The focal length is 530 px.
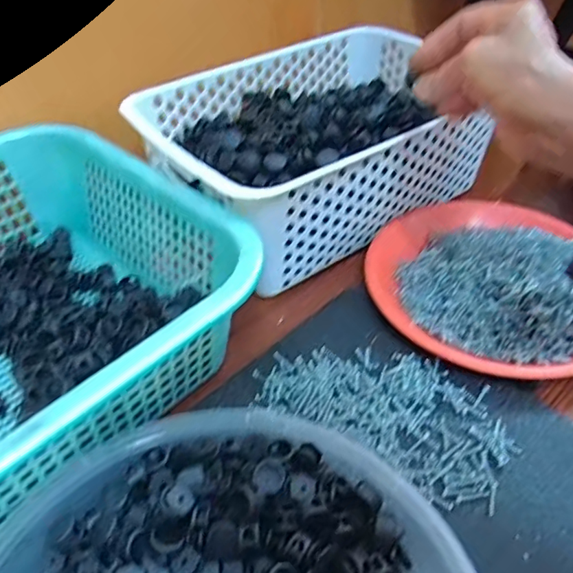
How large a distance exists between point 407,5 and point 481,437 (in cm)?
59.7

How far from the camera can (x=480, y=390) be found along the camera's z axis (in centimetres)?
35.5

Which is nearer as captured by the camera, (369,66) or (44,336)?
(44,336)

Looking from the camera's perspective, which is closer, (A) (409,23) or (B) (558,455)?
(B) (558,455)

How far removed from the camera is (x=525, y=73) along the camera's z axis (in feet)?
0.937

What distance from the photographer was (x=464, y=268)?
40.9 centimetres

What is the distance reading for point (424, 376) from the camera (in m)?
0.357

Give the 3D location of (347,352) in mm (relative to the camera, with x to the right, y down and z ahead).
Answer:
(44, 48, 383)

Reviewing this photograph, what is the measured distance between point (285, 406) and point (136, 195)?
200 mm

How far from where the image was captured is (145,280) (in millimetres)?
441

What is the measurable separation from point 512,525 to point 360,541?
9.0 centimetres

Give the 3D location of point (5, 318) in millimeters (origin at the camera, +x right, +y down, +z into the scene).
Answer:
(-206, 23, 392)

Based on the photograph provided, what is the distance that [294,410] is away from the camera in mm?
336

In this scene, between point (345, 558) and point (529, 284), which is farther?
point (529, 284)

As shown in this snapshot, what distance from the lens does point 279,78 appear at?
544 millimetres

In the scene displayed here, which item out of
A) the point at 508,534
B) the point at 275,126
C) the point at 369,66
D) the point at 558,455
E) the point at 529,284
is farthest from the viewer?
the point at 369,66

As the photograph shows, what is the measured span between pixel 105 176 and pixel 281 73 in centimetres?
21.9

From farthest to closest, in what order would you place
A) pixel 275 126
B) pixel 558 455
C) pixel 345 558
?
pixel 275 126 > pixel 558 455 > pixel 345 558

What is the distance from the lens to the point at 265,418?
30.4cm

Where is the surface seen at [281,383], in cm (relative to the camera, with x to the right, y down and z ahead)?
(-0.3, 6.5, 35.6)

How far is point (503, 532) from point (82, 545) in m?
0.221

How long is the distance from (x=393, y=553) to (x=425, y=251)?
25.4 centimetres

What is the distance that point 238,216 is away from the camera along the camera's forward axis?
35.5 centimetres
